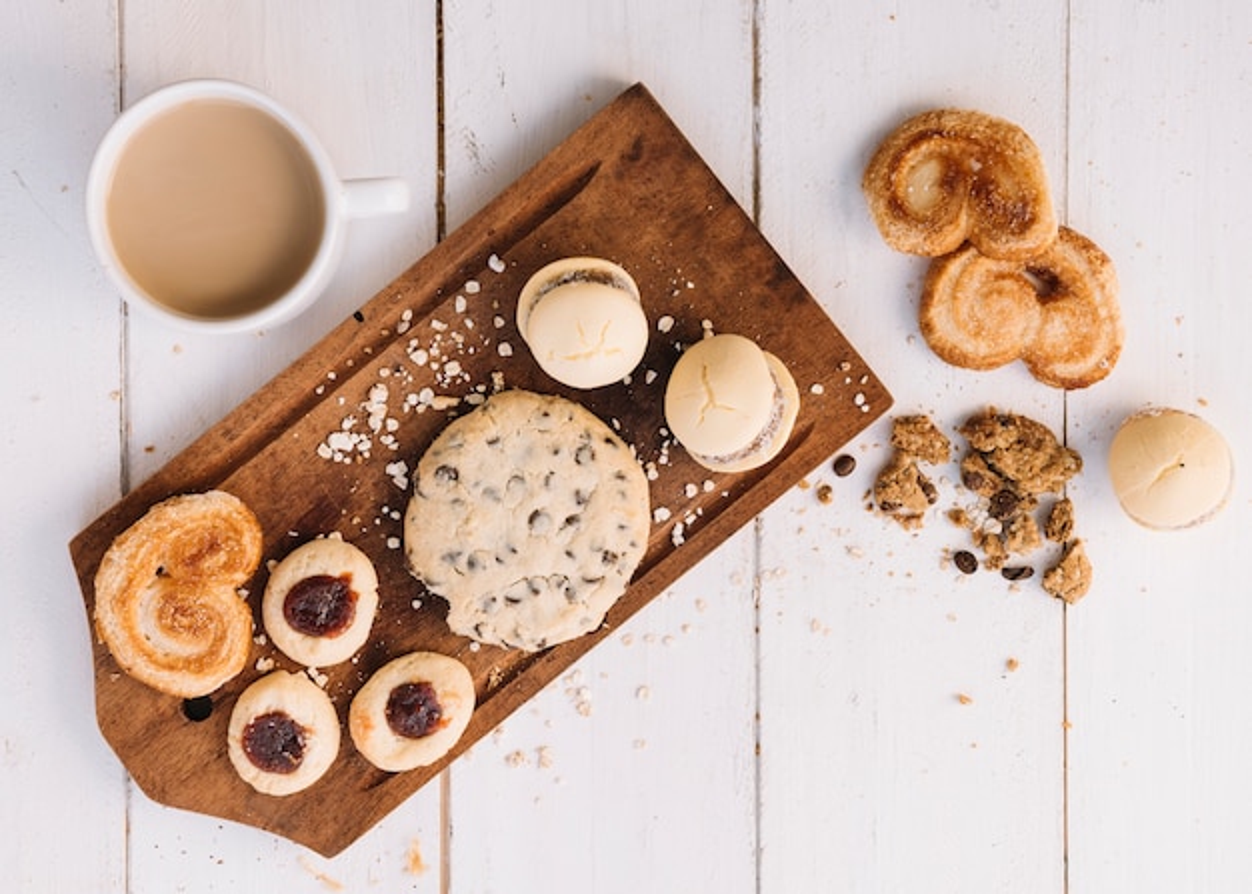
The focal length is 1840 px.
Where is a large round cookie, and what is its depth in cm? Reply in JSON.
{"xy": [527, 521], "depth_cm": 68.2}
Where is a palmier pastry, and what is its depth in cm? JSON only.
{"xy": [181, 593], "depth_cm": 66.8}
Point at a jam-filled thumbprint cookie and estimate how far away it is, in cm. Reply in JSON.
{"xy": [321, 603], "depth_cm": 67.5}
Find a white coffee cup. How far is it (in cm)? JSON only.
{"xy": [223, 209], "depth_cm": 65.3}
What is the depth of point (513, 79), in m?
0.701
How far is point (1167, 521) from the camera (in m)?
0.709
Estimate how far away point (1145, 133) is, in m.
0.725
